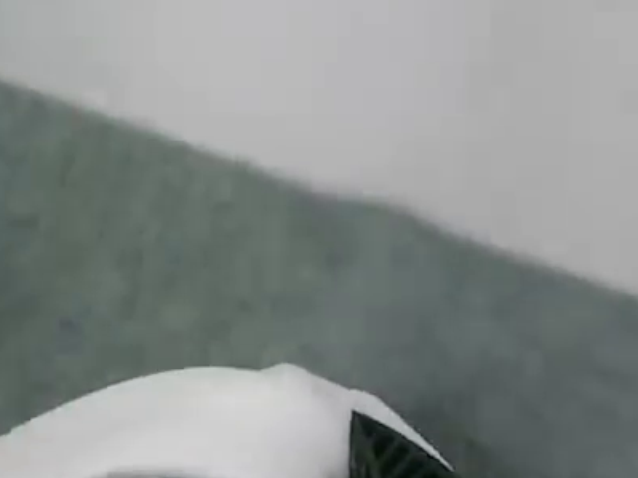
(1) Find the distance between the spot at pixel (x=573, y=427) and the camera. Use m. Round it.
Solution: 0.39
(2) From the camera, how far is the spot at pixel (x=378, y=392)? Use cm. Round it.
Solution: 37
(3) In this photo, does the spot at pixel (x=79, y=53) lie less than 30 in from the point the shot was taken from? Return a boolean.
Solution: True
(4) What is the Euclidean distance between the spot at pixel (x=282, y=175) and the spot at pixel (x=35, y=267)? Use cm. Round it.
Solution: 15
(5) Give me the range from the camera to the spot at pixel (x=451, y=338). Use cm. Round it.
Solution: 41
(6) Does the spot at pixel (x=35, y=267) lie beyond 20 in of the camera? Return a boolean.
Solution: False
